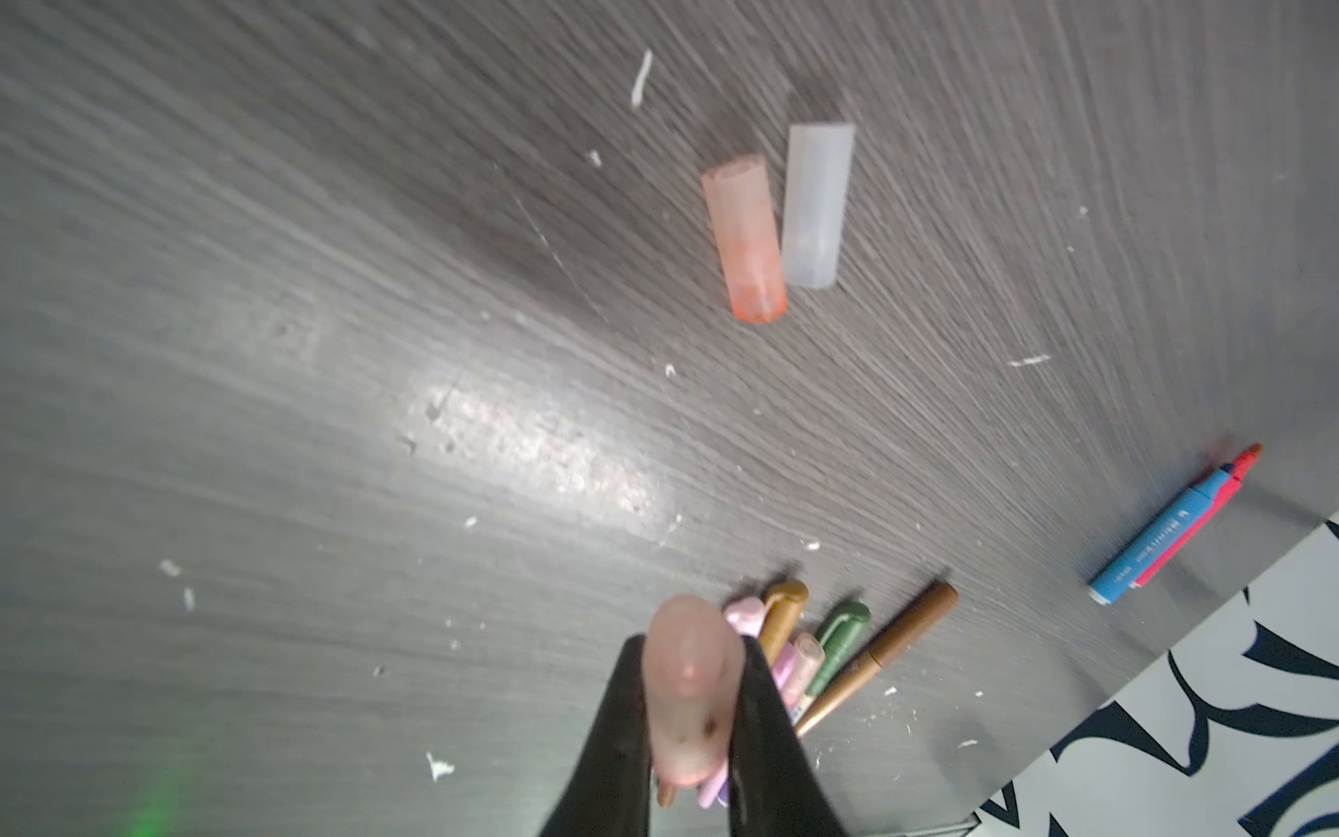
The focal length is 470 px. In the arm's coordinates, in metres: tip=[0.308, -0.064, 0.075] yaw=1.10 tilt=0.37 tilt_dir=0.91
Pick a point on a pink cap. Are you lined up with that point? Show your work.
Pink cap: at (684, 695)
Where the gripper would land: (682, 666)
Offset right in the image ≈ -0.005 m
Offset up in the image ≈ 0.016 m (measured parallel to the ground, though from here the point appears below the landing spot)
Image right, in the arm's axes = (cos(yaw), sin(yaw)) = (cos(1.10), sin(1.10)) = (0.454, 0.891)
Image up, in the arm's axes = (-sin(yaw), cos(yaw)) = (-0.891, 0.454)
Move = offset right × image right + offset up × image up = -0.005 × (0.454, 0.891) + 0.016 × (-0.891, 0.454) = (-0.017, 0.003) m
New position = tip + move = (0.308, -0.064) + (-0.017, 0.003) = (0.291, -0.061) m
Distance to move = √((-0.017)² + 0.003²) = 0.017 m
Lined up (within 0.02 m)? 0.017 < 0.02, so yes
